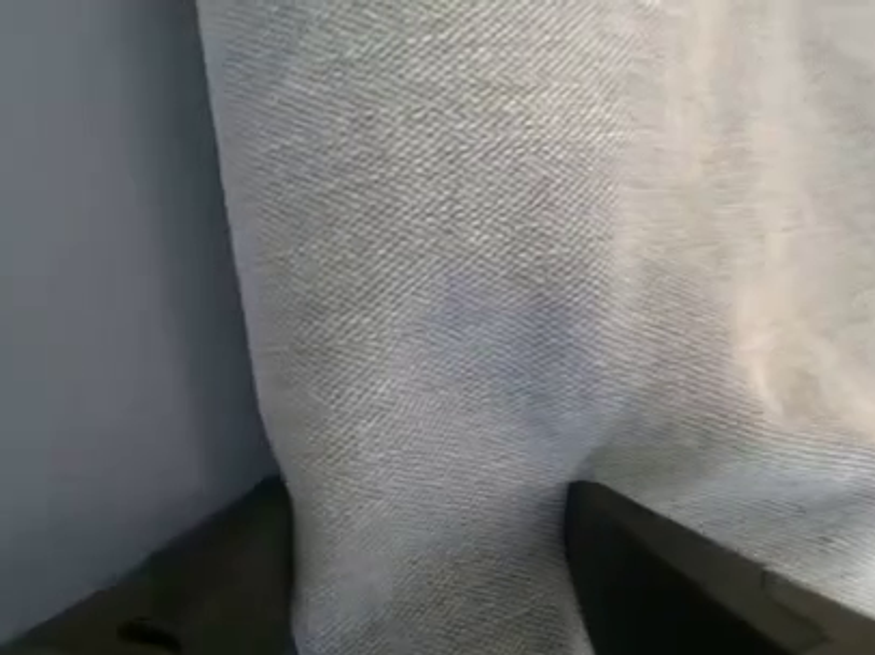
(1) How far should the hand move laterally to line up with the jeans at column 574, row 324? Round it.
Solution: Estimate: 2 centimetres right.
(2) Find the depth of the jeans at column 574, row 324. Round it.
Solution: Its depth is about 10 centimetres.
